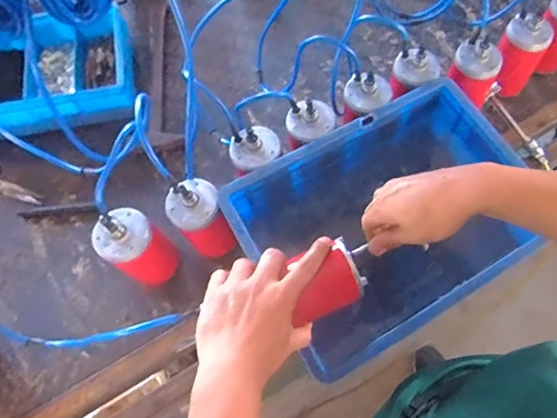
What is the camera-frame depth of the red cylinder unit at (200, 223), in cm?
66.1
